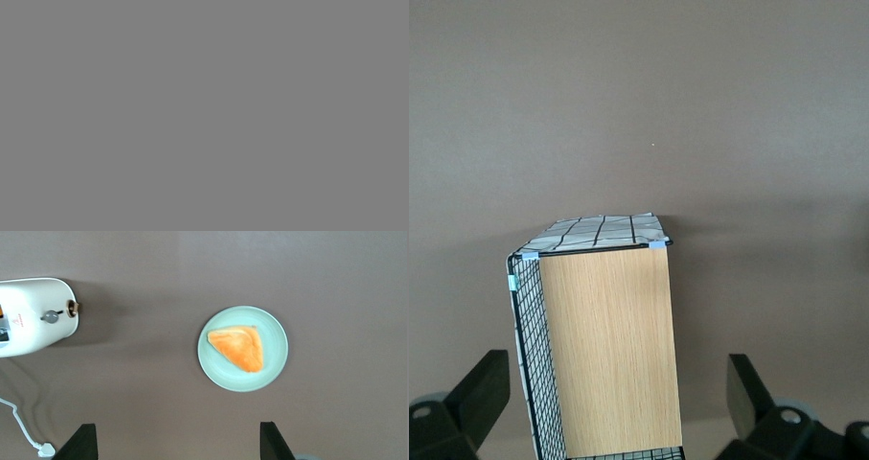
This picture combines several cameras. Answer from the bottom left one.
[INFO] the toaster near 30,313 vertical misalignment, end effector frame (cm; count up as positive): 3.1
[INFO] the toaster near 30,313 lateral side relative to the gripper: left
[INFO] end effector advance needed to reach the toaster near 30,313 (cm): 32.2
